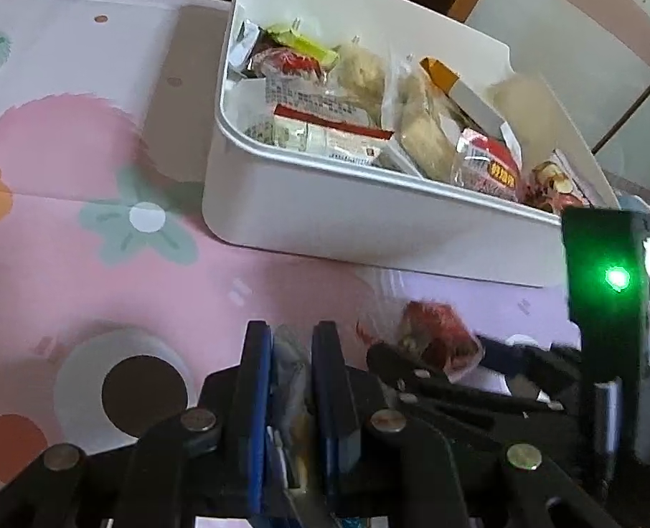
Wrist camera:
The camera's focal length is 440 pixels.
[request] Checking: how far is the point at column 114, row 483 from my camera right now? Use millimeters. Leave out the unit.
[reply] 64
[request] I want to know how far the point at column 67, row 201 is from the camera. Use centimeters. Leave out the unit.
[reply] 22.0
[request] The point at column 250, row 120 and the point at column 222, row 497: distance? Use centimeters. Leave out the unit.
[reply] 23.2
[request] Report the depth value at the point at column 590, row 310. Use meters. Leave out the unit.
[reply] 0.114
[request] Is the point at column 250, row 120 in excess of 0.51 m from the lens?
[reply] Nope
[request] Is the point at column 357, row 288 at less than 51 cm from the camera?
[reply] Yep
